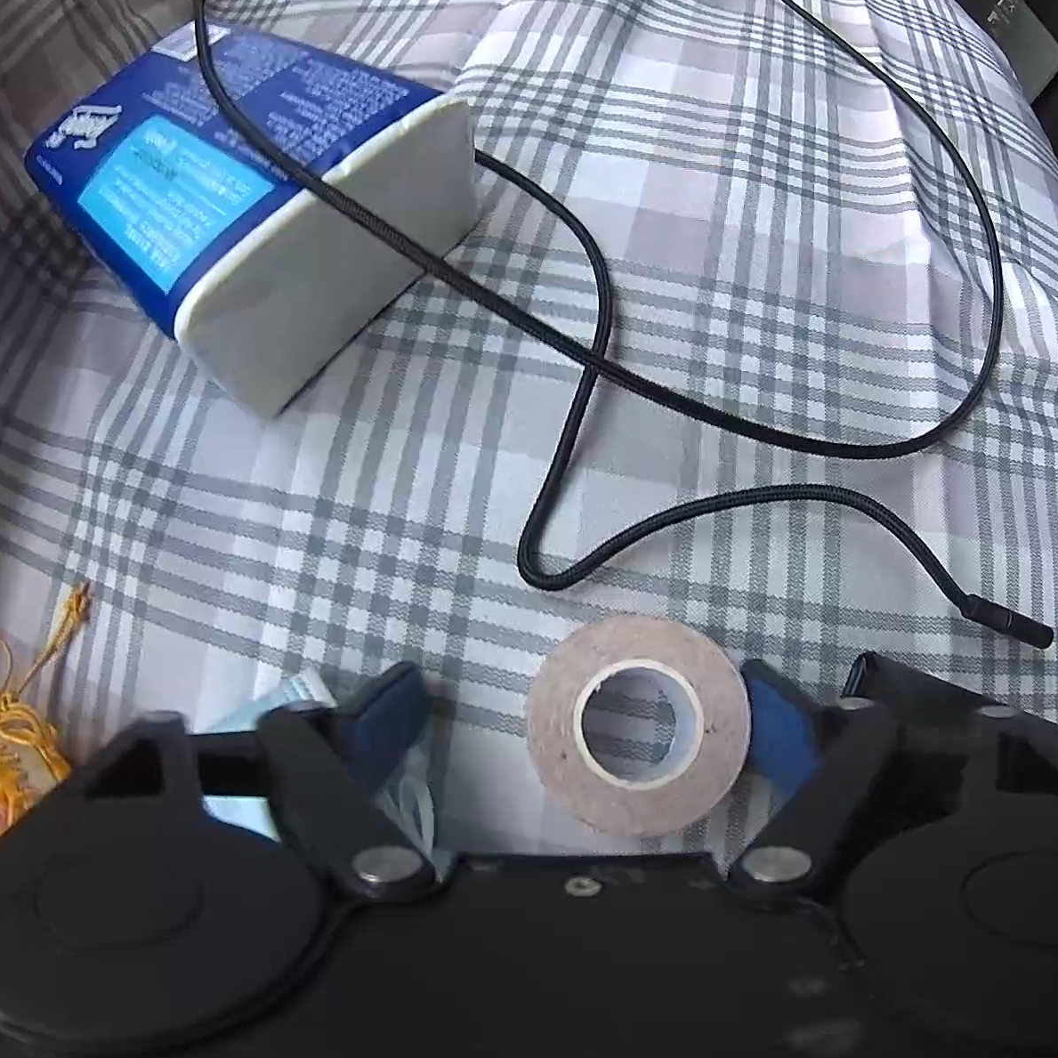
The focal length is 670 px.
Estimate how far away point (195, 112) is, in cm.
14.9
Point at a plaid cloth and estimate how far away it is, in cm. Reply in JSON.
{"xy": [793, 244], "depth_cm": 21.0}
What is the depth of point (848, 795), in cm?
6.8
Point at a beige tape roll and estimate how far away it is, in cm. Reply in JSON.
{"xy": [655, 658], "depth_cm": 14.0}
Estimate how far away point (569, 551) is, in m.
0.173
